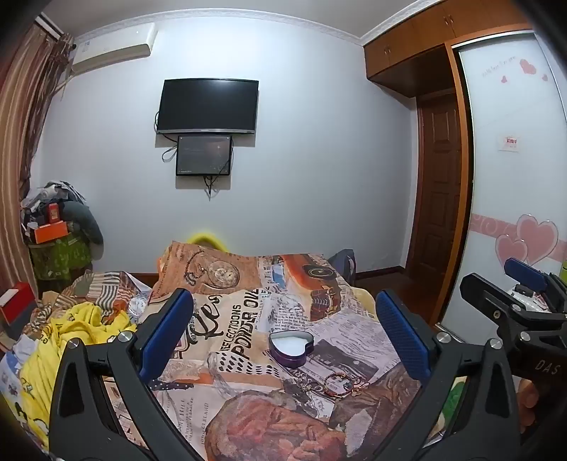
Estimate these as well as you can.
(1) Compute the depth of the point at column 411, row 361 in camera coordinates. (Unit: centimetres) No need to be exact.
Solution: The depth is 7 cm.
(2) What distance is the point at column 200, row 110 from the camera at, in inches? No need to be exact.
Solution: 51 in, roughly.
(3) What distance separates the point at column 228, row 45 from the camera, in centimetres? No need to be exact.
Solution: It's about 127 cm away.
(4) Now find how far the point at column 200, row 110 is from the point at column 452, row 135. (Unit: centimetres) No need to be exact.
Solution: Roughly 218 cm in a straight line.
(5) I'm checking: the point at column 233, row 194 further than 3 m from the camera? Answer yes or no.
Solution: No.
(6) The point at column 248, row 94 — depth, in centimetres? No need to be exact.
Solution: About 138 cm.
